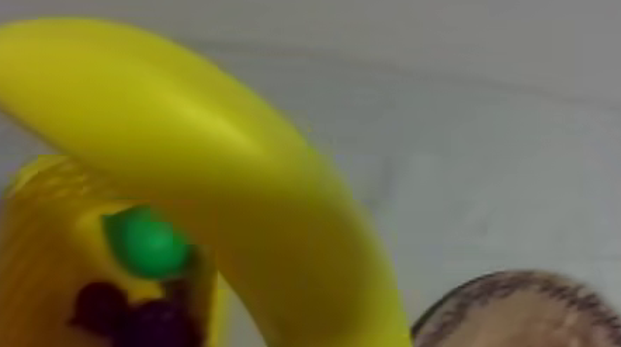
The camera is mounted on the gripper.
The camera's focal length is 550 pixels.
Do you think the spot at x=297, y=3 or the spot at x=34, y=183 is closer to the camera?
Going with the spot at x=34, y=183.
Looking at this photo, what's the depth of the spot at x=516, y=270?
Estimated at 0.526 meters.
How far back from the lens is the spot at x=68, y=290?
Estimated at 0.436 meters.
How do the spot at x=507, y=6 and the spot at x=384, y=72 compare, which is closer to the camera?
The spot at x=507, y=6 is nearer the lens.
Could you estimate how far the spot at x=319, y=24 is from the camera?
Maybe 0.555 meters.
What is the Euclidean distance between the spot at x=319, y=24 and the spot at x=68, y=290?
About 0.359 meters.
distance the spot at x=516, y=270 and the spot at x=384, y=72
Close to 0.260 meters.
